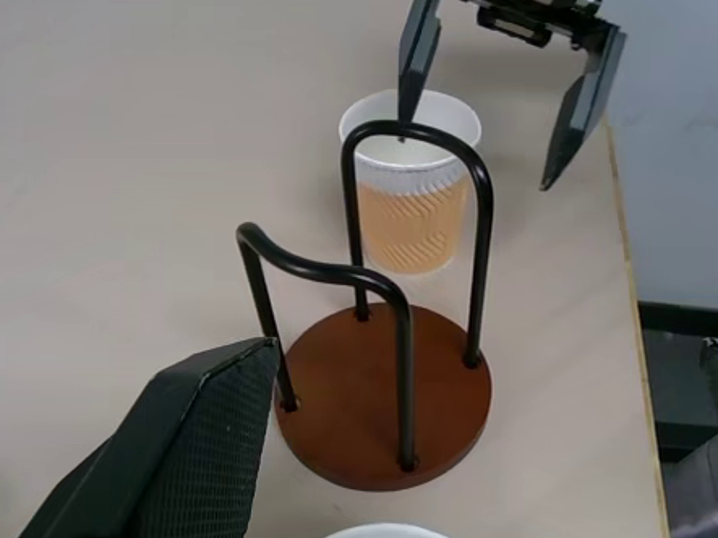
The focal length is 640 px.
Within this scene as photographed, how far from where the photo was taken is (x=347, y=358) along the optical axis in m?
0.322

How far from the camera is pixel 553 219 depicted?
397 millimetres

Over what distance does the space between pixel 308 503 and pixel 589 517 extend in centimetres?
12.3

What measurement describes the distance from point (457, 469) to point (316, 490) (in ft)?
0.210

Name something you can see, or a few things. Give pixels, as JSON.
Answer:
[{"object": "holder", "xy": [386, 405]}]

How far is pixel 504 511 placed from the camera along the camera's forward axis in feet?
0.878

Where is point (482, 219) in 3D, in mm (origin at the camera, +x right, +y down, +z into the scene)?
(49, -19, 249)

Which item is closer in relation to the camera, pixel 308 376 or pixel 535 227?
pixel 308 376

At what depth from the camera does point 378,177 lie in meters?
0.323

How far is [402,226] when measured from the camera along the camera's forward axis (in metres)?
0.345

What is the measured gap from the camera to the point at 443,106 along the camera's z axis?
35.5cm

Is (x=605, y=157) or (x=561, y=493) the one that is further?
(x=605, y=157)

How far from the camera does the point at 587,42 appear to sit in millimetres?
290

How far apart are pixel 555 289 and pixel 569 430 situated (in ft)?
0.301

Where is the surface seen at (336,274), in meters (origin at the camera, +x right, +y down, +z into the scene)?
(-0.006, 0.002, 0.194)

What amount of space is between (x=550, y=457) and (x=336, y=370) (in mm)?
111

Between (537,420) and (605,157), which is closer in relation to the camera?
(537,420)

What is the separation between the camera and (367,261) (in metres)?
0.383
